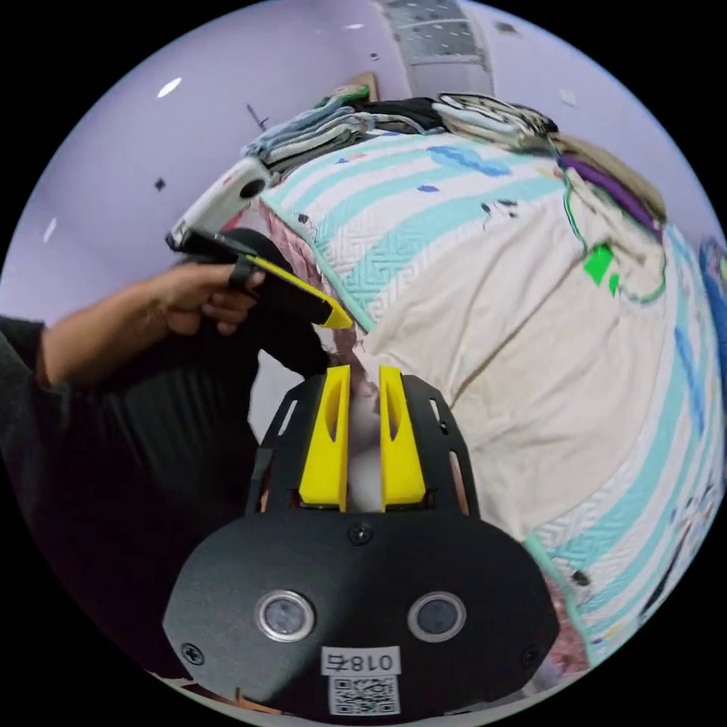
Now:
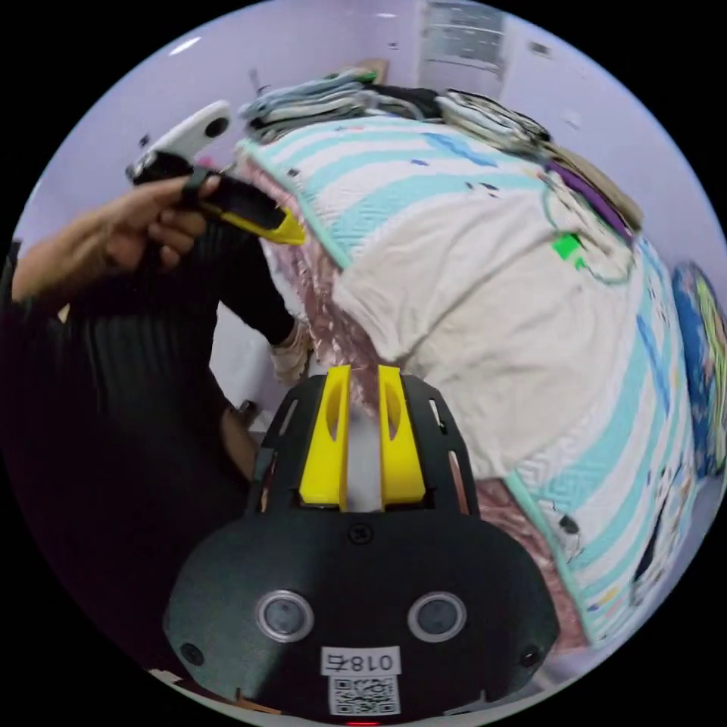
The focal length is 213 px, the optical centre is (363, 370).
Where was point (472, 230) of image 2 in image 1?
[495, 274]
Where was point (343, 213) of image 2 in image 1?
[356, 263]
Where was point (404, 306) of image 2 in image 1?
[424, 374]
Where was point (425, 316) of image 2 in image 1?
[449, 386]
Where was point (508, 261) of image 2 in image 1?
[537, 308]
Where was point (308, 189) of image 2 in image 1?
[320, 237]
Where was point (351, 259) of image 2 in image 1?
[372, 319]
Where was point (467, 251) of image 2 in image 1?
[491, 303]
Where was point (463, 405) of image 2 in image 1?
[486, 475]
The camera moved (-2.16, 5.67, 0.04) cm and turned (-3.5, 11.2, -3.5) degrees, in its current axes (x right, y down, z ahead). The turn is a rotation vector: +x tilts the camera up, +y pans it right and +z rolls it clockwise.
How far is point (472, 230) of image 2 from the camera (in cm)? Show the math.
Match in image 1: (495, 274)
Lens distortion: too large to triangulate
Depth by eye: about 18.9 cm
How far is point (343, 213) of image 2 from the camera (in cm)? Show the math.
Match in image 1: (356, 263)
Lens distortion: too large to triangulate
Depth by eye: about 24.4 cm
